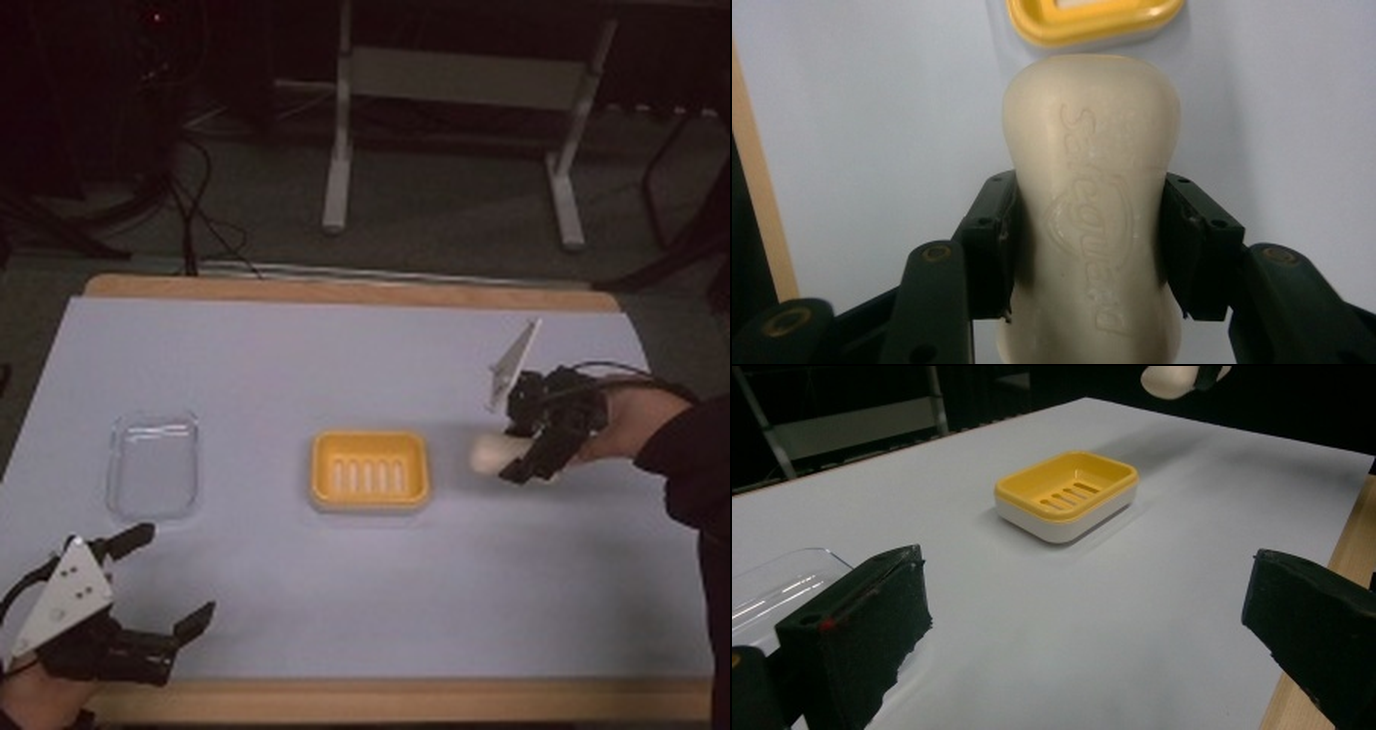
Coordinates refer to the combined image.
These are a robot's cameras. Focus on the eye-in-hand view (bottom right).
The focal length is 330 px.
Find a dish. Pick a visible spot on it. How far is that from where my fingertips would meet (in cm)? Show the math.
Where the fingertips would meet: at (1083, 566), depth ≈ 11.2 cm
Dish: at (1067, 493), depth ≈ 34.2 cm
Ahead = object depth − fingertip depth = 34.2 − 11.2 = 23.0 cm
Right of the fingertips ≈ 0.4 cm
Down from the fingertips ≈ -6.2 cm
Distance = √(ahead² + right² + down²) = √(23.0² + 0.4² + (-6.2)²) = 23.8 cm
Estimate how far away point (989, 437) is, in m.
0.516
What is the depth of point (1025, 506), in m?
0.277
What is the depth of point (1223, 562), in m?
0.270
